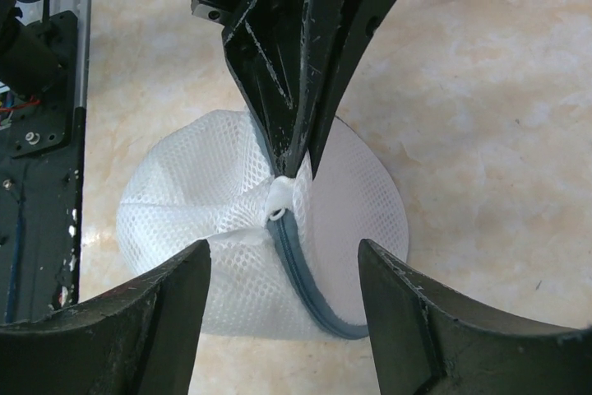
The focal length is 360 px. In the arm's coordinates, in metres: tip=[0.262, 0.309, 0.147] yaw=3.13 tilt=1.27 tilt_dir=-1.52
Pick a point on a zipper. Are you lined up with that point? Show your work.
Zipper: at (297, 276)
Where the gripper would land if lowered vertically: (286, 251)
Gap right in the image ≈ 0.003 m
Gap up in the image ≈ -0.010 m
Image right, in the arm's axes = (cos(yaw), sin(yaw)) = (cos(3.13), sin(3.13)) = (-1.000, 0.012)
Image up, in the arm's axes = (-sin(yaw), cos(yaw)) = (-0.012, -1.000)
Move = gap right × image right + gap up × image up = 0.003 × (-1.000, 0.012) + (-0.010) × (-0.012, -1.000) = (-0.003, 0.010) m
Target = tip + move = (0.262, 0.309) + (-0.003, 0.010) = (0.259, 0.319) m
Distance to move = √((-0.003)² + 0.010²) = 0.010 m
Lined up (within 0.02 m)? 0.010 < 0.02, so yes
